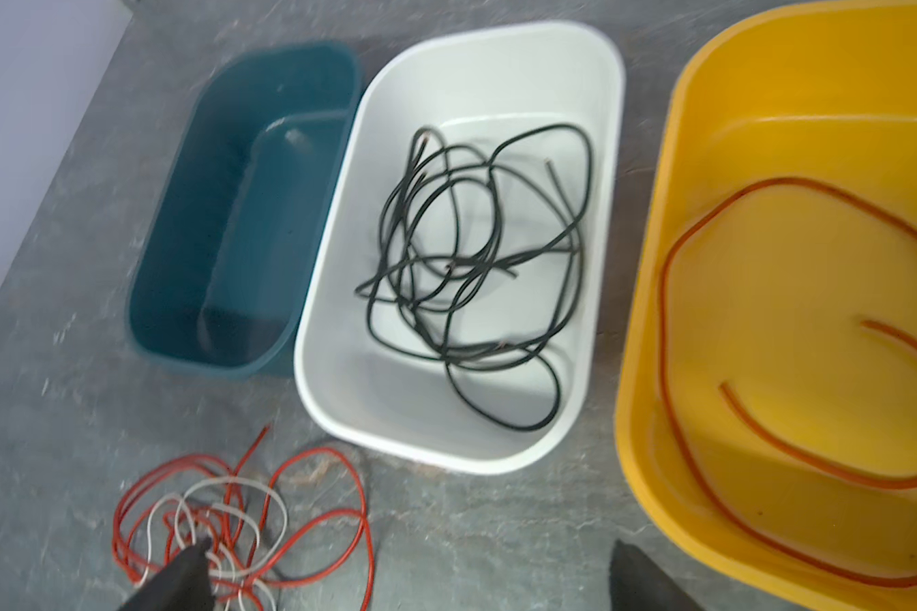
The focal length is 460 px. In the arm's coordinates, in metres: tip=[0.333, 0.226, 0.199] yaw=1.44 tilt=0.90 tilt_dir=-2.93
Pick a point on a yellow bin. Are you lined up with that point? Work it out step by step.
Yellow bin: at (641, 340)
Spot straight below the gripper: (534, 519)
Error right in the picture ~ 0.062 m
Error up in the picture ~ 0.073 m
Picture right, in the arm's axes = (cos(yaw), sin(yaw)) = (cos(1.44), sin(1.44)) = (0.130, 0.991)
Picture up, in the arm's axes = (-sin(yaw), cos(yaw)) = (-0.991, 0.130)
Move = error right * picture right + error up * picture up = 0.062 * (0.130, 0.991) + 0.073 * (-0.991, 0.130) = (-0.064, 0.071) m
New position = tip + move = (0.333, 0.226) + (-0.064, 0.071) = (0.269, 0.297) m
Distance to move = sqrt((-0.064)**2 + 0.071**2) = 0.096 m
Lined up (within 0.02 m)? 0.096 >= 0.02, so no
